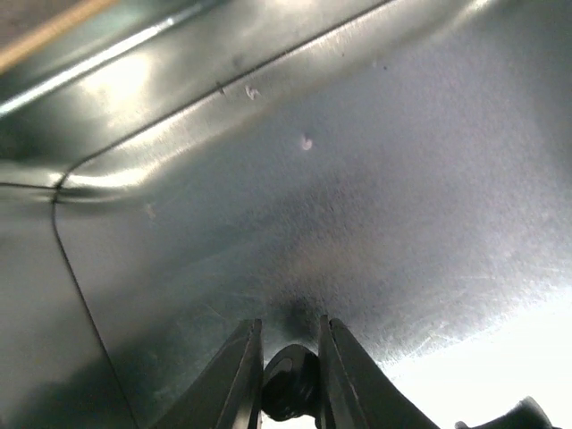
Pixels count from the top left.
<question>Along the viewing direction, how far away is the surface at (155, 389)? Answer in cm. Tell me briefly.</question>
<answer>The camera is 11.8 cm from the surface at (155, 389).</answer>
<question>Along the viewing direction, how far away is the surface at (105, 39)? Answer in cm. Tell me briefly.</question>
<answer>The camera is 6.9 cm from the surface at (105, 39).</answer>
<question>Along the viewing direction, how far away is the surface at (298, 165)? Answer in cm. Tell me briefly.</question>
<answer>The camera is 11.2 cm from the surface at (298, 165).</answer>
